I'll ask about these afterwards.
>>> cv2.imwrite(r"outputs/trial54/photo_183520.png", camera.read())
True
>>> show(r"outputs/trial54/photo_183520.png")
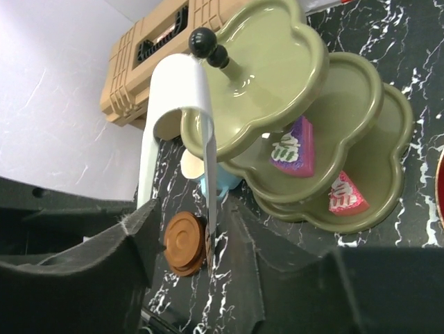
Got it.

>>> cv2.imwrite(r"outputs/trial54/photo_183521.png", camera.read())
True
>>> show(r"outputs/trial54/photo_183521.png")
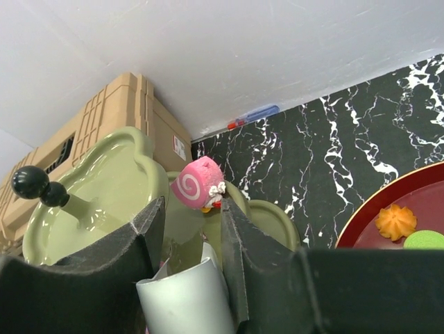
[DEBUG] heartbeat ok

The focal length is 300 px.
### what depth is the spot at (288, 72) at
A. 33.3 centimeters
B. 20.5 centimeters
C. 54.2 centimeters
C.

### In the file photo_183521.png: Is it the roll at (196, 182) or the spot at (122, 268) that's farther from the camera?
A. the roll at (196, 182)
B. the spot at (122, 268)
A.

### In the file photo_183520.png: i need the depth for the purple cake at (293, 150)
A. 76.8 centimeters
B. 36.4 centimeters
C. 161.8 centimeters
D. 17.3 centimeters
B.

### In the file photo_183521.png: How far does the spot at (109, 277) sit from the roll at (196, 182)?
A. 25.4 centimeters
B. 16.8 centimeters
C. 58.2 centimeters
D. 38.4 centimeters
A.

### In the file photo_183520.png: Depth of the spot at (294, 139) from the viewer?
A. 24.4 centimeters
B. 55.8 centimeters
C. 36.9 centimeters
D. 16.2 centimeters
C.

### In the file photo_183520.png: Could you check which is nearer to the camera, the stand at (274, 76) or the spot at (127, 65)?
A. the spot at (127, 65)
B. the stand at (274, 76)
B.

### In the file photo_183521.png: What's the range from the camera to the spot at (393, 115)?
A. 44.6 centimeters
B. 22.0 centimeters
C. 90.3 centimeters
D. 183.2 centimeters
A.

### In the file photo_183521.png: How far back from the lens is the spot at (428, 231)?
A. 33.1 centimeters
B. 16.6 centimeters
A.

